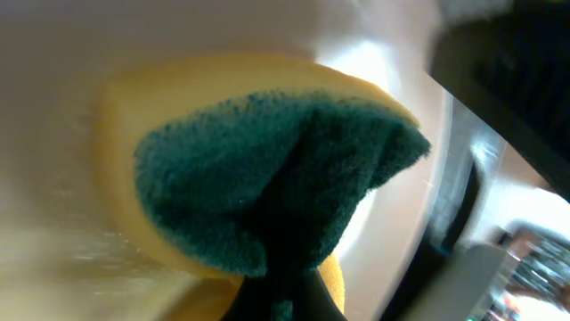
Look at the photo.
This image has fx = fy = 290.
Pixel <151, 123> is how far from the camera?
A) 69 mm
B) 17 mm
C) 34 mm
A
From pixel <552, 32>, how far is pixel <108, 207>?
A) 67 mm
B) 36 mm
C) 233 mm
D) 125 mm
D
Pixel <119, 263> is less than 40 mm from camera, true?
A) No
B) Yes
A
